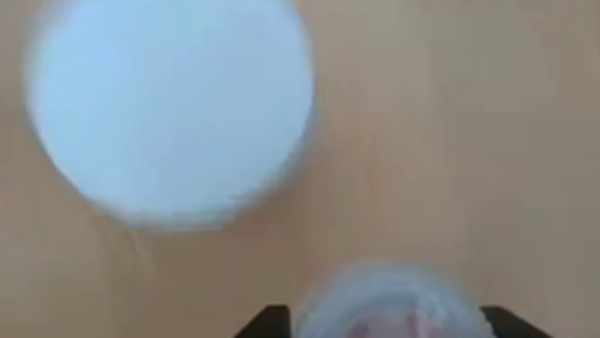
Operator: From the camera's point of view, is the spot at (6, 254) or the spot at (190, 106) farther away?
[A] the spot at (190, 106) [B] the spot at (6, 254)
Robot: B
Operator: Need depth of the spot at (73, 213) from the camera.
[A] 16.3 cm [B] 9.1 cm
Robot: A
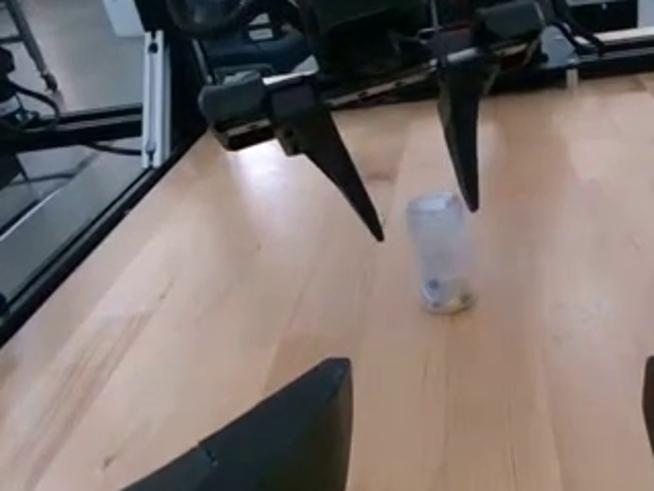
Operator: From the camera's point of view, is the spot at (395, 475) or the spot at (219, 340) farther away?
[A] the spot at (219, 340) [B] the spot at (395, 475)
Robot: A
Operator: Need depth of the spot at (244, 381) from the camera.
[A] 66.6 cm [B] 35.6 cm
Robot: B
